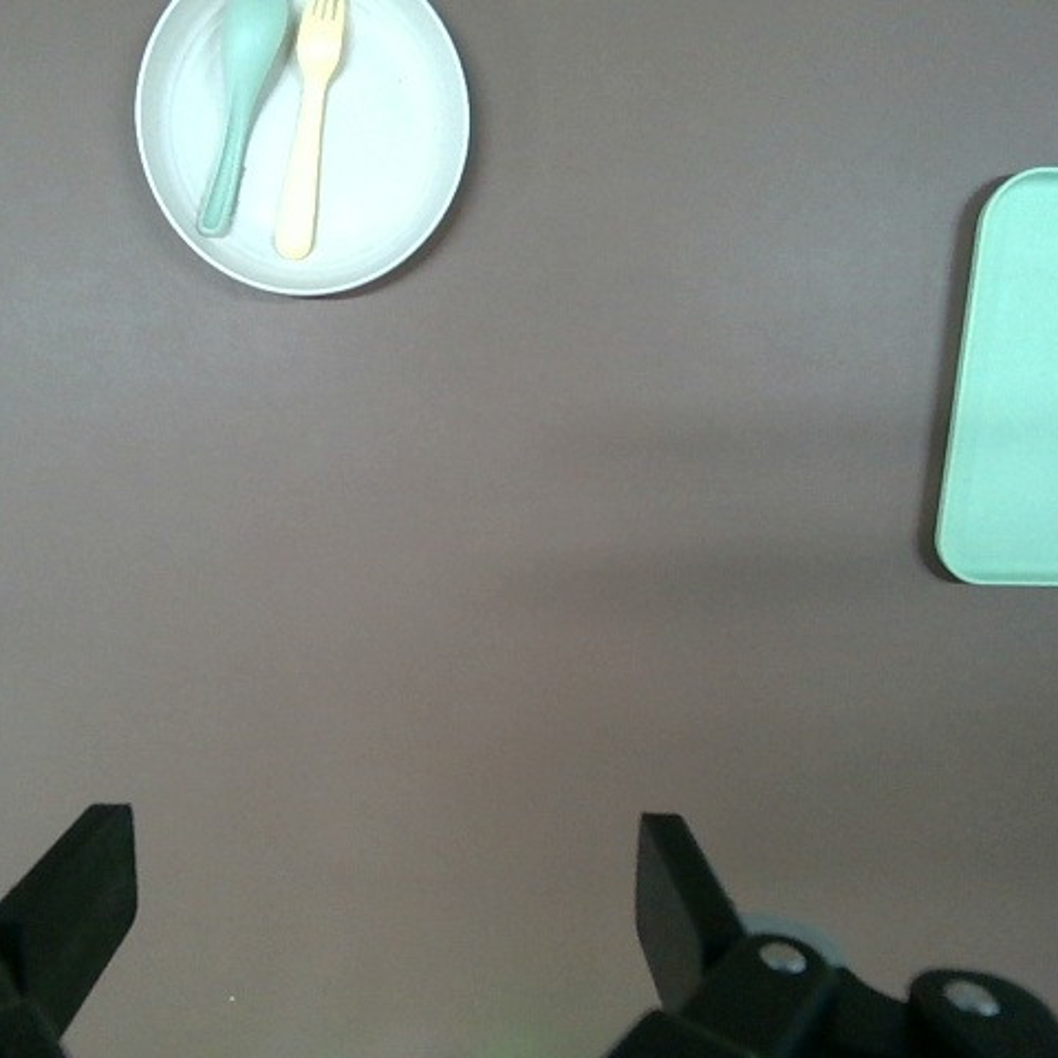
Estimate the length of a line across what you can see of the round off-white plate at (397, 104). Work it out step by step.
True size: about 19.9 cm
Opposite edges: (139, 147), (468, 147)
Size in pixels = 468 - 139 = 329 px
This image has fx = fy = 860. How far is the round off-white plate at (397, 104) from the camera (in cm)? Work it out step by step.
Distance from the camera = focal length * true size / size in pixels = 860 * 19.9 / 329 = 52.0 cm
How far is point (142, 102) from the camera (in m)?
0.506
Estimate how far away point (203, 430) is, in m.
0.563
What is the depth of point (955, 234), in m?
0.539
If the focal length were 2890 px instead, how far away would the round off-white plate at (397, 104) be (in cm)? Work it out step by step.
Distance from the camera = focal length * true size / size in pixels = 2890 * 19.9 / 329 = 174.8 cm
